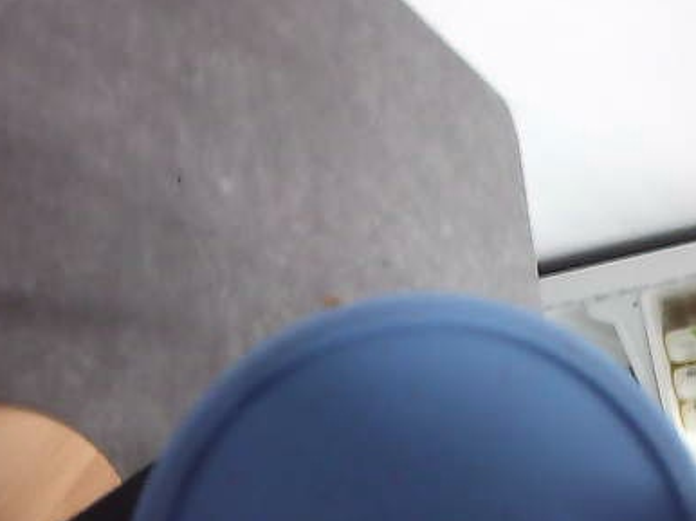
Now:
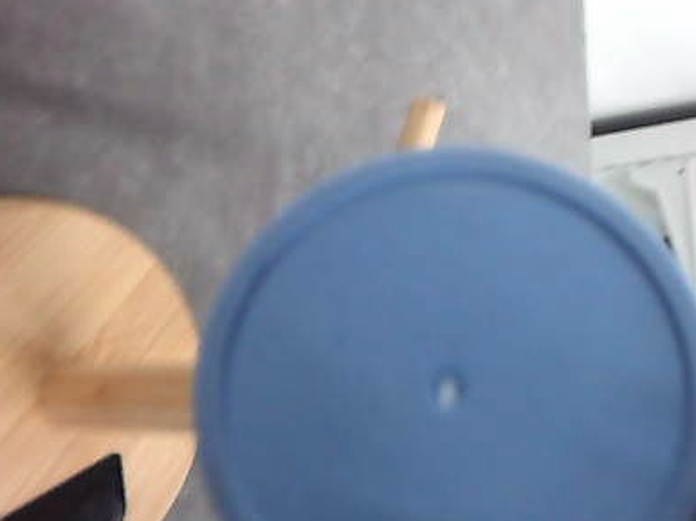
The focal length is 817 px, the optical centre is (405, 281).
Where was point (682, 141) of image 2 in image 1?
[633, 275]
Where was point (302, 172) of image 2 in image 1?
[248, 347]
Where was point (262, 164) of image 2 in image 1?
[208, 345]
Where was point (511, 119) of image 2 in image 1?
[457, 274]
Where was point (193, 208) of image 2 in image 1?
[139, 395]
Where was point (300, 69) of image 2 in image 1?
[244, 251]
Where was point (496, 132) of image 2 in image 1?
[443, 288]
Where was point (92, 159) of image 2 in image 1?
[37, 359]
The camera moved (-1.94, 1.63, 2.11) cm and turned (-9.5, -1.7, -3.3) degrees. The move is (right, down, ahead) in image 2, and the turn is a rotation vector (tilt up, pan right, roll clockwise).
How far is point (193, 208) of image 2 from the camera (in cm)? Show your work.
Match in image 1: (139, 395)
Lens distortion: small
Corrected for the turn = (139, 395) rotated by (9.5, 1.7, 3.3) degrees = (165, 244)
Disparity in y = 244 - 208 = 36 px
Pixels from centre = 244 - 281 = -37 px
Depth = (focal length * move down - pixels from centre * move ahead) / disparity = (817 * 1.63 - (-37) * 2.11) / 36 = (1331.71 - (-78.07)) / 36 = 1409.78 / 36 = 39.2 cm
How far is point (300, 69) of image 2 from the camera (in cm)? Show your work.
Match in image 1: (244, 251)
Lens distortion: small
Corrected for the turn = (244, 251) rotated by (9.5, 1.7, 3.3) degrees = (272, 105)
Disparity in y = 105 - 69 = 36 px
Pixels from centre = 105 - 281 = -176 px
Depth = (focal length * move down - pixels from centre * move ahead) / disparity = (817 * 1.63 - (-176) * 2.11) / 36 = (1331.71 - (-371.36)) / 36 = 1703.07 / 36 = 47.3 cm
